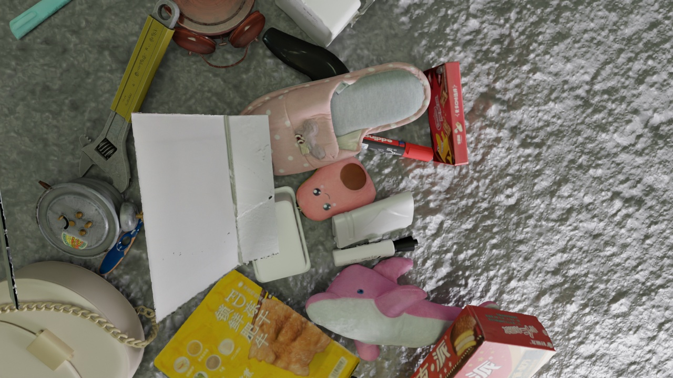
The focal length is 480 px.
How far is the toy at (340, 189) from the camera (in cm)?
67.0
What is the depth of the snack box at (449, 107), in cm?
66.0
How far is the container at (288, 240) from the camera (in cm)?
66.6
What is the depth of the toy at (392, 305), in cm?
68.5
